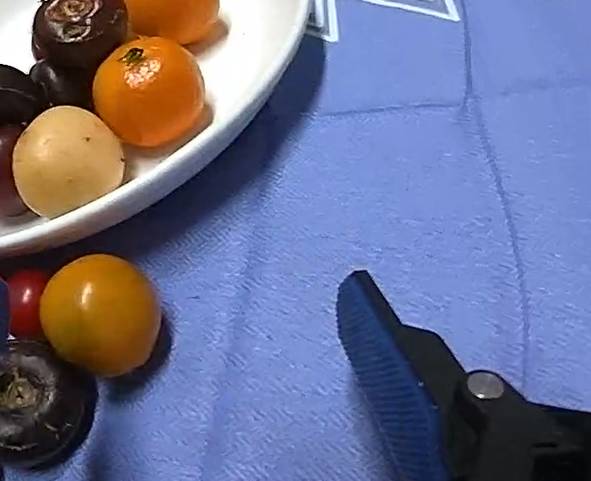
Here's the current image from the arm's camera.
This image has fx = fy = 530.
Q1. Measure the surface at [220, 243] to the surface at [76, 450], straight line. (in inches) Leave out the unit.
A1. 3.5

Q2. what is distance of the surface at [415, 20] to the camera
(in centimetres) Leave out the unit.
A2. 22.8

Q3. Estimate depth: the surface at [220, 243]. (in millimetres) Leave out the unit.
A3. 185

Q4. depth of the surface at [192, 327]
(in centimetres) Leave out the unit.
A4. 16.9

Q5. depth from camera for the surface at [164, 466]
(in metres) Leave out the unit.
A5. 0.144

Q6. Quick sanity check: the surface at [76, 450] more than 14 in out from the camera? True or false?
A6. false

